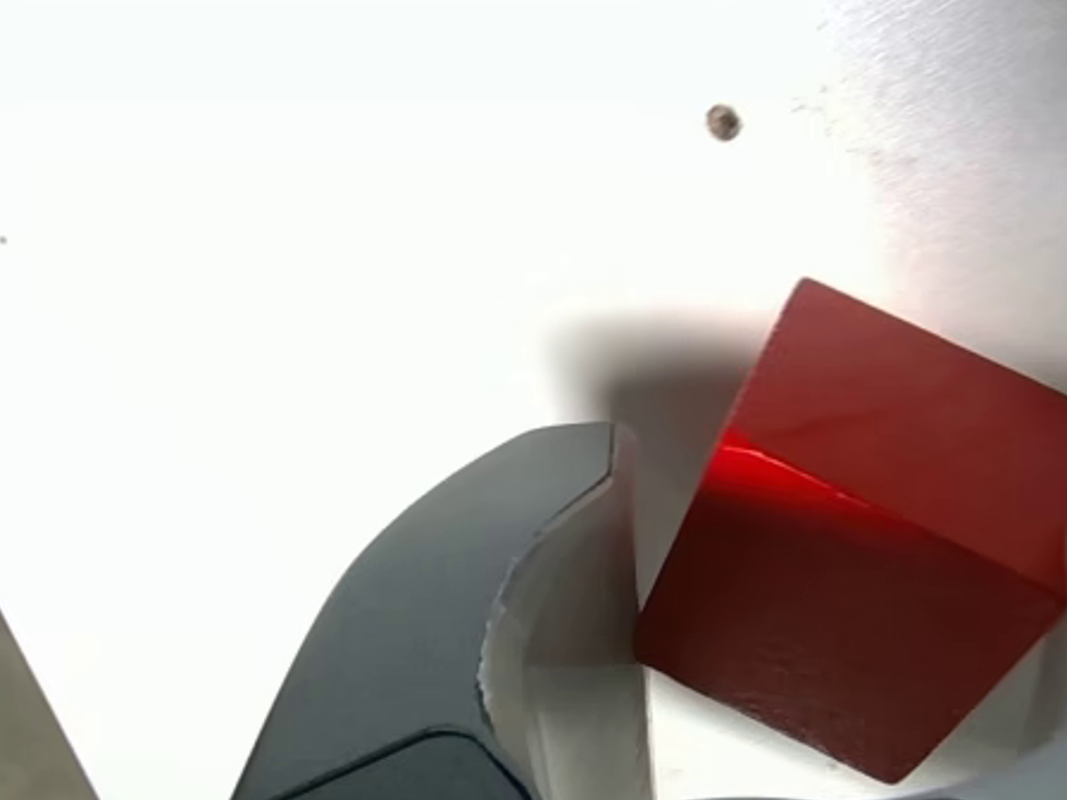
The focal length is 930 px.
**Question:** what depth is the red cube at
(in inches)
**Answer:** 4.0

**Question:** How much is the width of the red cube, in inches?
**Answer:** 1.6

